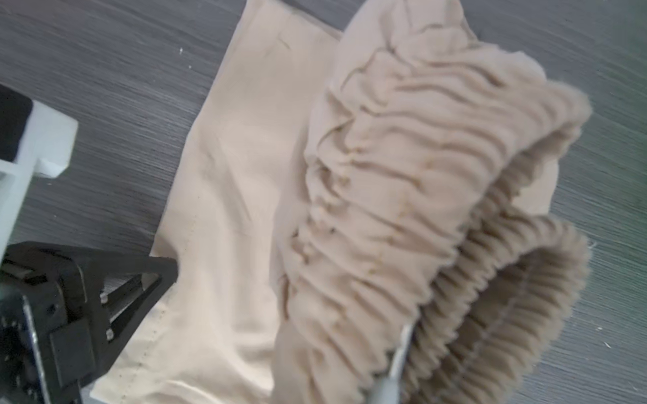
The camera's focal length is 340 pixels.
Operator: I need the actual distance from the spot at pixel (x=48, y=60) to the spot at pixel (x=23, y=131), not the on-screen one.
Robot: The distance is about 13.6 centimetres.
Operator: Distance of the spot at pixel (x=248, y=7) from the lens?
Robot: Close to 26.8 centimetres.
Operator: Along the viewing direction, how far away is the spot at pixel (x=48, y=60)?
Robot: It's 25.5 centimetres away.
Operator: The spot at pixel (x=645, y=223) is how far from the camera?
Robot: The depth is 30.3 centimetres.
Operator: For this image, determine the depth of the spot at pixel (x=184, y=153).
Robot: Maybe 26.3 centimetres.
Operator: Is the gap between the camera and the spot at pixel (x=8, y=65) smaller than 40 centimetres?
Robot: Yep
